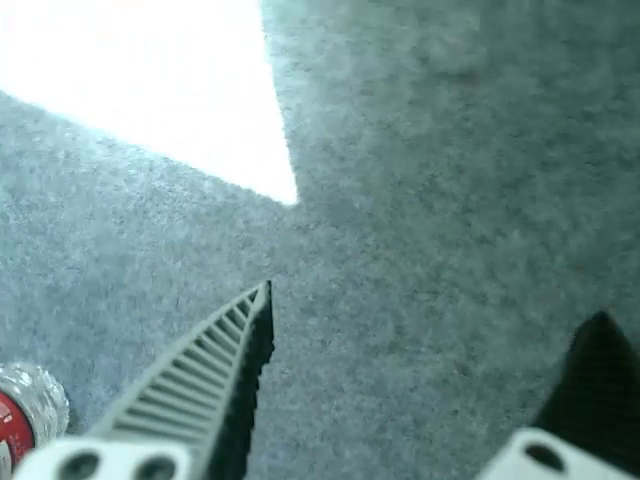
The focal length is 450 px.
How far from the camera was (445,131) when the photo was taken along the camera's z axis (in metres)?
0.225

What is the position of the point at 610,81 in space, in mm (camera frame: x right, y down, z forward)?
(138, -77, 214)

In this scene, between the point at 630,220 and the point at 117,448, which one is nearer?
the point at 117,448

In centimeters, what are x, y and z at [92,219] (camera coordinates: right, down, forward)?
(-12.7, -1.4, 25.3)

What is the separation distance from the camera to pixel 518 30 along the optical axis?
0.215 m

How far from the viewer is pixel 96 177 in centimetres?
24.9

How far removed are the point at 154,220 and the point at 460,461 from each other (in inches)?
8.56

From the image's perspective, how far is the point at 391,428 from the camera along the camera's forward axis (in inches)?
10.04

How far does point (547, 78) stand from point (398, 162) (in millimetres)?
79

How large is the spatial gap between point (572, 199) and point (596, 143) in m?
0.028

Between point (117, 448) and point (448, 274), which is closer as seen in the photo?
point (117, 448)

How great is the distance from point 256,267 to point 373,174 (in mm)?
80

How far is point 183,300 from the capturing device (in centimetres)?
25.6

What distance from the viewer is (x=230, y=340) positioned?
10.6 centimetres

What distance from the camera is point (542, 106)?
21.9 cm

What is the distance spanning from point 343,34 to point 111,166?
14.1 cm

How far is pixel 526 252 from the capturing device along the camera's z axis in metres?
0.230

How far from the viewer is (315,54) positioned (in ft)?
0.743

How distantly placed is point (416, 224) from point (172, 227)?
0.132 m

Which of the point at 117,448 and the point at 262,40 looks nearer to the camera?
the point at 117,448

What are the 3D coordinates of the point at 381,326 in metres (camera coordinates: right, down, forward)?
(0.033, 0.045, 0.245)
